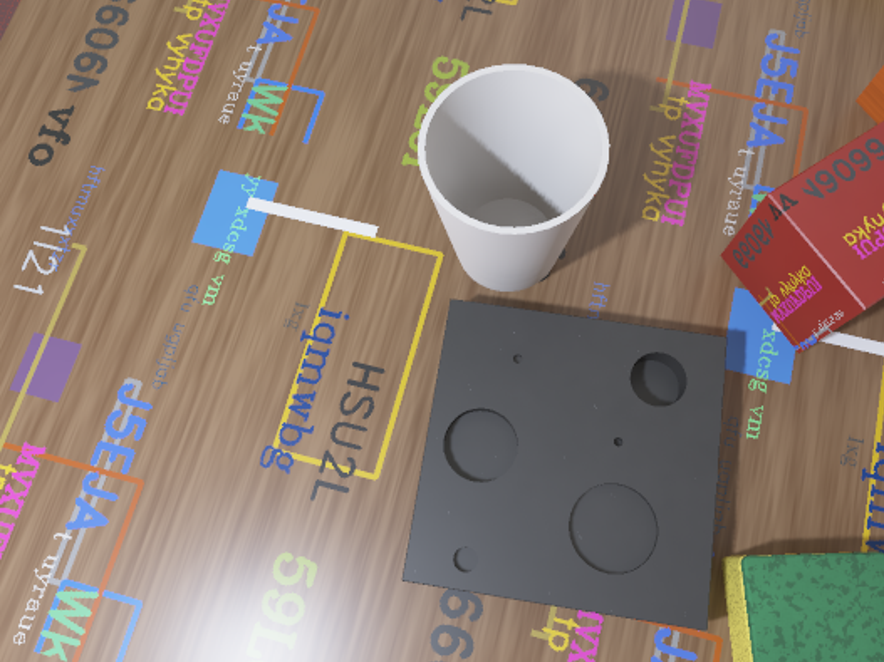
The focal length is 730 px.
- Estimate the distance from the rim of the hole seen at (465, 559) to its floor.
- Approx. 3 millimeters
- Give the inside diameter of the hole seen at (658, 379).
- Approx. 27 millimeters
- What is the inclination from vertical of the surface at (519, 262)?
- Approx. 7 deg
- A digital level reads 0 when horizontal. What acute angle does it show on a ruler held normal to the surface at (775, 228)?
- Approx. 0 deg
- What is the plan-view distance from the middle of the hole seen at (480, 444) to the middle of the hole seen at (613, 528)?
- Approx. 72 millimeters
